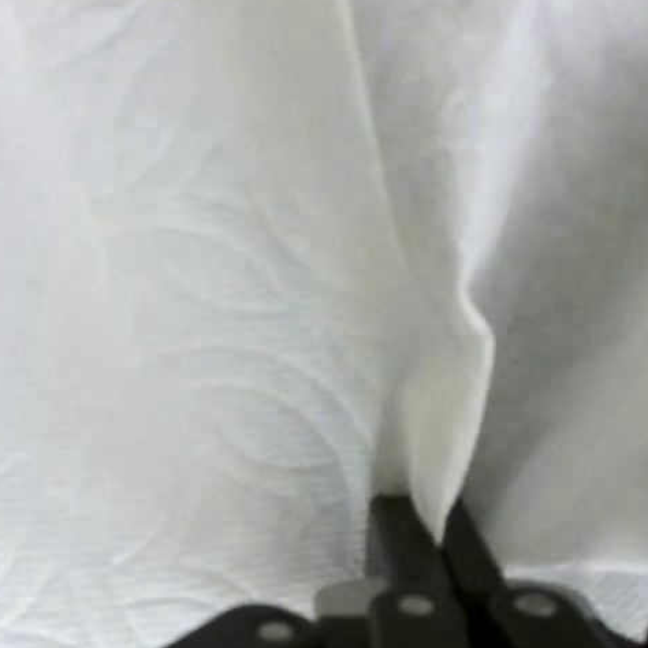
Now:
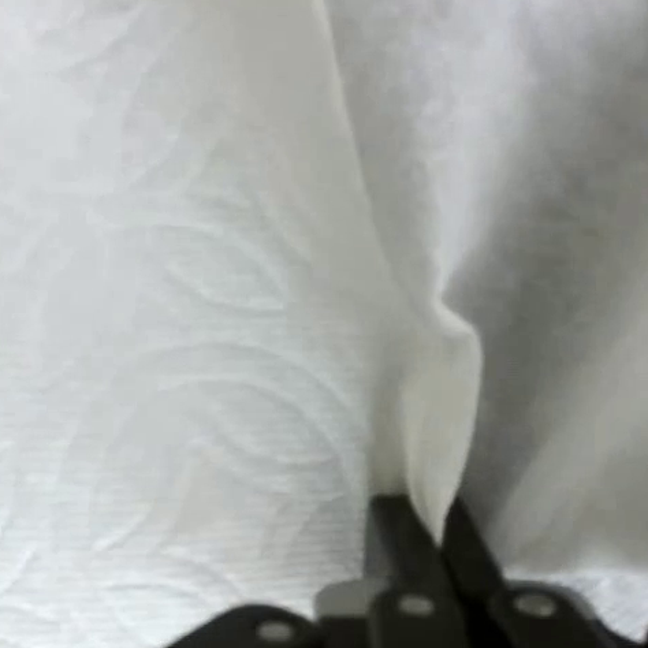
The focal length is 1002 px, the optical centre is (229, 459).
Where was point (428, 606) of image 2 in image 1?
on the gripper
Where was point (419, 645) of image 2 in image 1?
on the gripper
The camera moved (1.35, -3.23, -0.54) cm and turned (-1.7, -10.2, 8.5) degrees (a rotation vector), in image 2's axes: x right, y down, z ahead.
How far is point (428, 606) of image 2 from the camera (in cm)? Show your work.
Match in image 1: it moves with the camera, so can't triangulate
Estimated depth ≈ 12.6 cm
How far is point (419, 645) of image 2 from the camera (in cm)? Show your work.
Match in image 1: it moves with the camera, so can't triangulate
Estimated depth ≈ 11.8 cm
